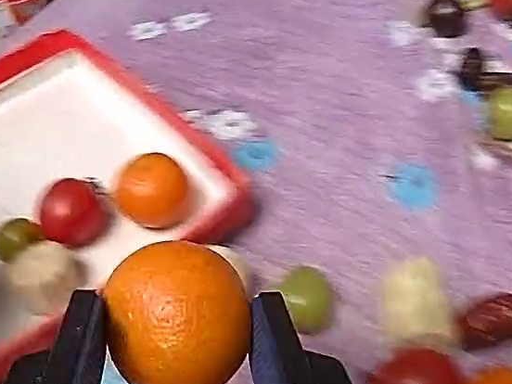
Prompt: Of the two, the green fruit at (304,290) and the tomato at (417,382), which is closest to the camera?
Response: the tomato

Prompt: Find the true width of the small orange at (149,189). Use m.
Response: about 0.035 metres

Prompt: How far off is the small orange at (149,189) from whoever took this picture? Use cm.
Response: about 25.8 centimetres

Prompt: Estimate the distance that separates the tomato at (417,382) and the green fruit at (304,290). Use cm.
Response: about 6.0 centimetres

